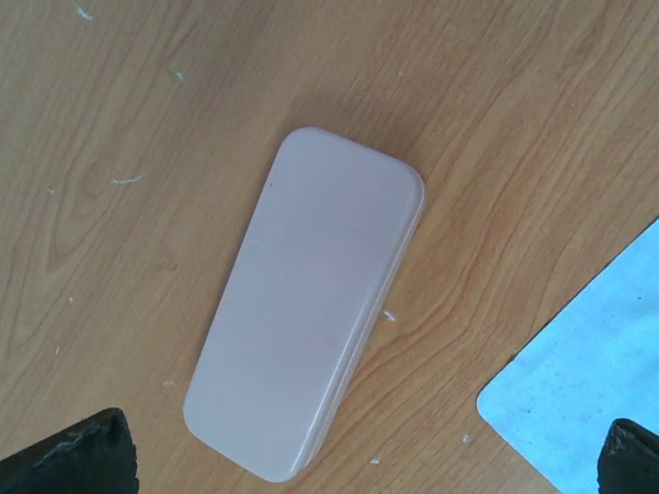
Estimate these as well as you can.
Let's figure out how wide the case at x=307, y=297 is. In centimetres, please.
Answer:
around 7.1 centimetres
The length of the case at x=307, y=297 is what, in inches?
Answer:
around 6.3 inches
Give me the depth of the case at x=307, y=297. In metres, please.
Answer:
around 0.217 metres
